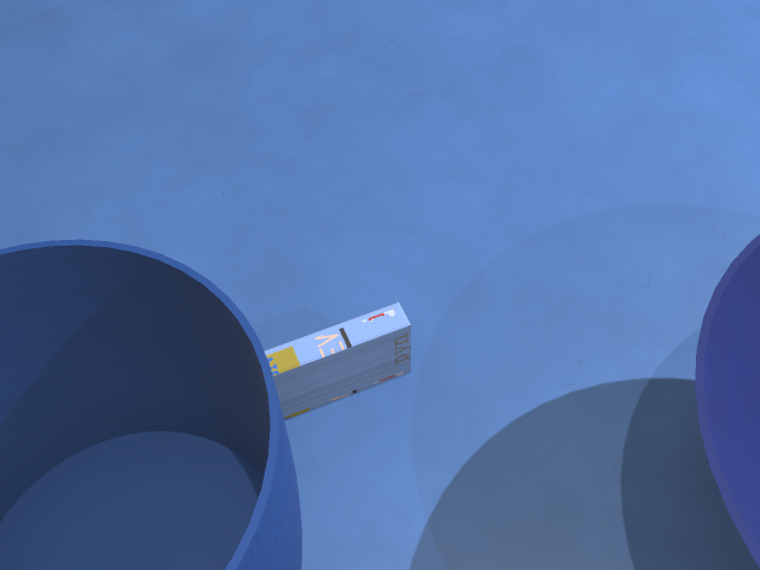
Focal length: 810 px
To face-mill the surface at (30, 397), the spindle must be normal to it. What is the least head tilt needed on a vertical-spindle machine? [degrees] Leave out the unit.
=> 85
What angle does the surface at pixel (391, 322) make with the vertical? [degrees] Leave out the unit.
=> 89
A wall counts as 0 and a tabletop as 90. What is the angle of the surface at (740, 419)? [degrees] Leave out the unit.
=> 34
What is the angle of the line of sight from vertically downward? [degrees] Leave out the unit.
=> 36
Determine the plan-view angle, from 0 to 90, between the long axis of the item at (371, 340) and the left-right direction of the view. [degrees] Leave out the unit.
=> 23
